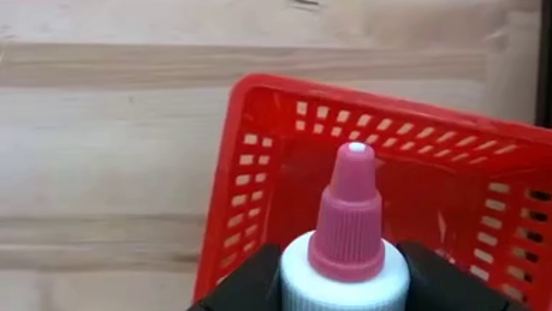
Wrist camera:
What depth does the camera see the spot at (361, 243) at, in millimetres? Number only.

88

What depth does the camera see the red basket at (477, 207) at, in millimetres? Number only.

189

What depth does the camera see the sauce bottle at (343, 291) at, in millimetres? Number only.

87

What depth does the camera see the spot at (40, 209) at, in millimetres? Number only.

208

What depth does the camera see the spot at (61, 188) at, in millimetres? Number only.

207

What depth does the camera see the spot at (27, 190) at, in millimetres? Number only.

209

